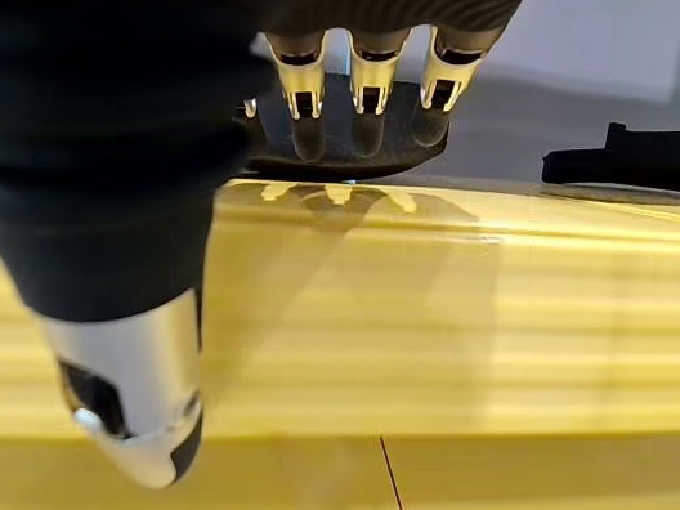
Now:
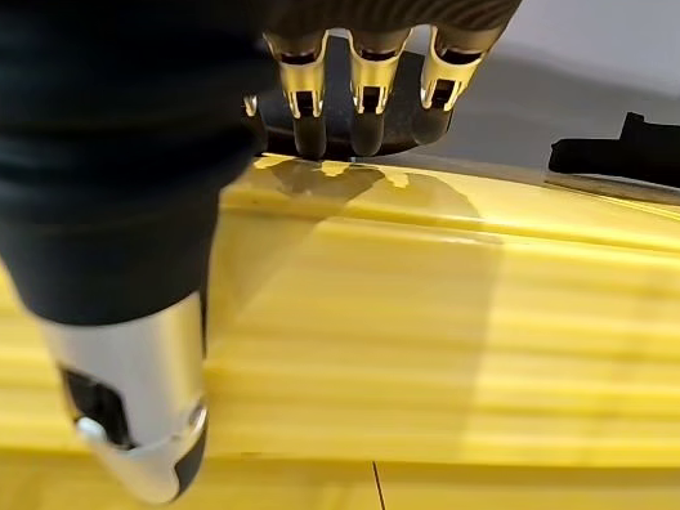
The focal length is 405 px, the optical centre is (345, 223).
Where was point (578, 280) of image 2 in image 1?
[567, 266]
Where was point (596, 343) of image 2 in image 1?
[590, 321]
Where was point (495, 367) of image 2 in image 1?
[502, 349]
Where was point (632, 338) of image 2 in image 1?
[621, 315]
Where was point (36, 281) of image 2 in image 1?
on the gripper
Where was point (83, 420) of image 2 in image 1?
on the gripper
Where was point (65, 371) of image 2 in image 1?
on the gripper
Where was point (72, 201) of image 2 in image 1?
on the gripper
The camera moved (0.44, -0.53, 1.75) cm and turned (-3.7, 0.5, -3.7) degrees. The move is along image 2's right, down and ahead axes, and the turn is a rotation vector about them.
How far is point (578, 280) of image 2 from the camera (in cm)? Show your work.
Same point in image 1: (567, 266)
Lens distortion: small
Without the rotation = (567, 266) rotated by (3.7, -0.5, 3.7) degrees = (559, 254)
Parallax in y = 254 − 280 = -26 px
Pixels from centre = 254 − 223 = 31 px
Depth = (focal length × move down − pixels from centre × move ahead) ÷ parallax = (405 × (-0.53) − 31 × 1.75) ÷ (-26) = (-214.65 − 54.25) ÷ (-26) = -268.9 ÷ (-26) = 10.3 cm
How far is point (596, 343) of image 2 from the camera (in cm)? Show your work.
Same point in image 1: (590, 321)
Lens distortion: small
Without the rotation = (590, 321) rotated by (3.7, -0.5, 3.7) degrees = (576, 308)
Parallax in y = 308 − 343 = -35 px
Pixels from centre = 308 − 223 = 85 px
Depth = (focal length × move down − pixels from centre × move ahead) ÷ parallax = (405 × (-0.53) − 85 × 1.75) ÷ (-35) = (-214.65 − 148.75) ÷ (-35) = -363.4 ÷ (-35) = 10.4 cm
